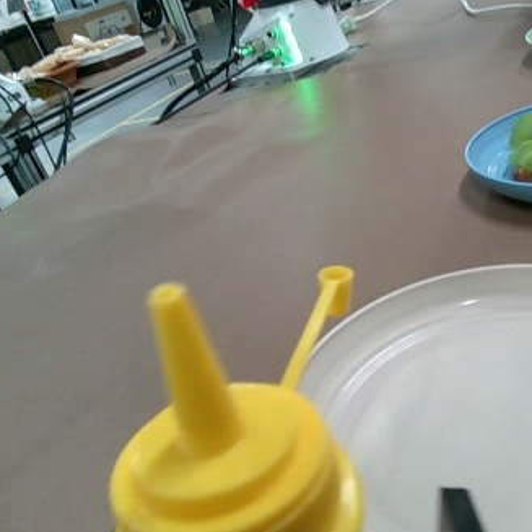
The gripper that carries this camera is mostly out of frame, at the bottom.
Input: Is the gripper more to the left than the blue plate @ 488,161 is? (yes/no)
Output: Yes.
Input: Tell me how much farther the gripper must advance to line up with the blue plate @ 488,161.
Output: Approximately 376 millimeters.
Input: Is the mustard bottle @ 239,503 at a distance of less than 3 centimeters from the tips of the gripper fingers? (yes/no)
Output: No.
